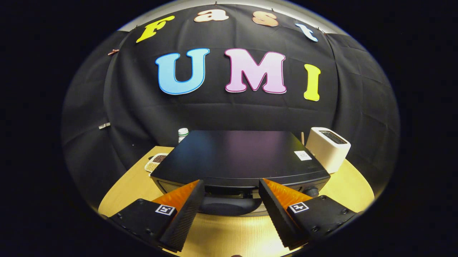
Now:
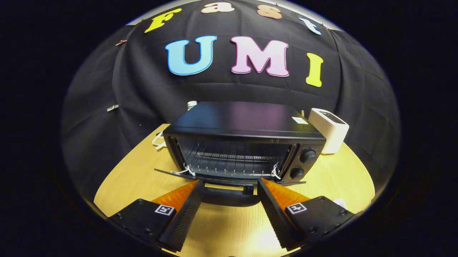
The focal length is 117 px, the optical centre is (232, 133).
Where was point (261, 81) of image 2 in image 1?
[257, 100]
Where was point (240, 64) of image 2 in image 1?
[234, 82]
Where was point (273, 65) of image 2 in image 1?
[270, 81]
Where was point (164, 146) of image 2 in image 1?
hidden
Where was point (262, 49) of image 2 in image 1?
[257, 63]
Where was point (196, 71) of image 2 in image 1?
[187, 90]
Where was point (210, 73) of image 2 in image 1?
[202, 92]
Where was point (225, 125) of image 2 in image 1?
[218, 171]
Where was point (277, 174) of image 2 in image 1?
hidden
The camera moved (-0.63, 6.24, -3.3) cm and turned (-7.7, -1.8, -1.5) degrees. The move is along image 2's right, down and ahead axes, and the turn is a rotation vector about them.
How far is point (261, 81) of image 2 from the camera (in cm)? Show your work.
Match in image 1: (257, 100)
Lens distortion: too large to triangulate
Depth by eye ≈ 62.7 cm
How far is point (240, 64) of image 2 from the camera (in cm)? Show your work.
Match in image 1: (234, 82)
Lens distortion: too large to triangulate
Depth by eye ≈ 56.9 cm
